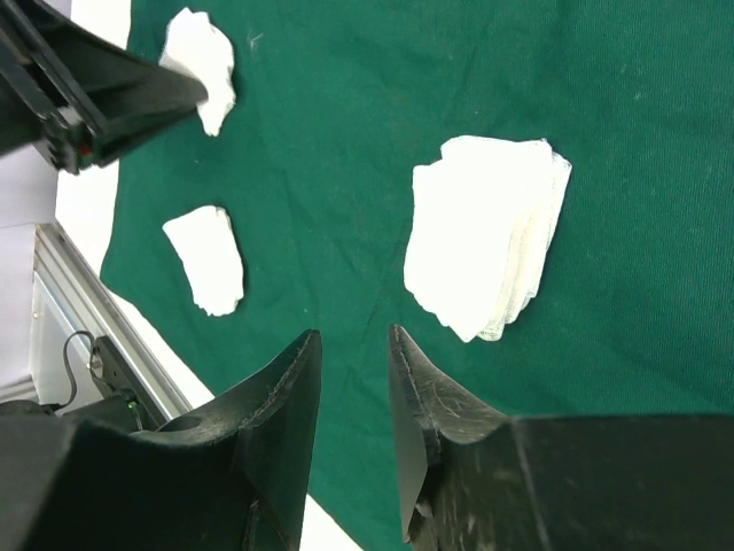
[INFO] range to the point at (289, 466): 0.091 meters
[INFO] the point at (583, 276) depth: 0.185 meters
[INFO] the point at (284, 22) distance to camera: 0.259 meters
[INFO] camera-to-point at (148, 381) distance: 0.452 meters
